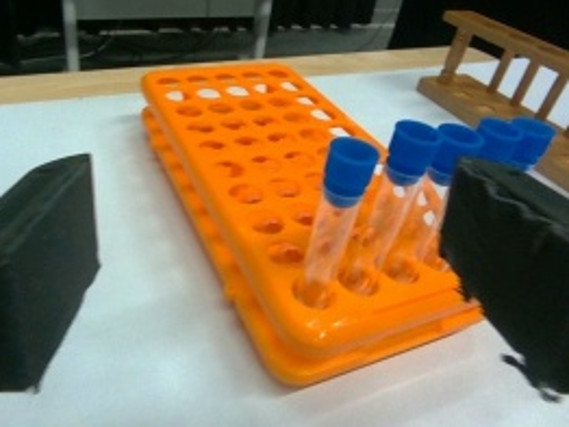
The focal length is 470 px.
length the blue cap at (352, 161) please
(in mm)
Roughly 23 mm
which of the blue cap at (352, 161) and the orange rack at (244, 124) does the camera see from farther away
The orange rack
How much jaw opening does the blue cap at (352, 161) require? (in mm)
Roughly 15 mm
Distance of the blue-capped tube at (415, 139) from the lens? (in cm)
Roughly 15.7 cm
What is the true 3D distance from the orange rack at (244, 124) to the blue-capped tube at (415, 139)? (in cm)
Roughly 15.8 cm
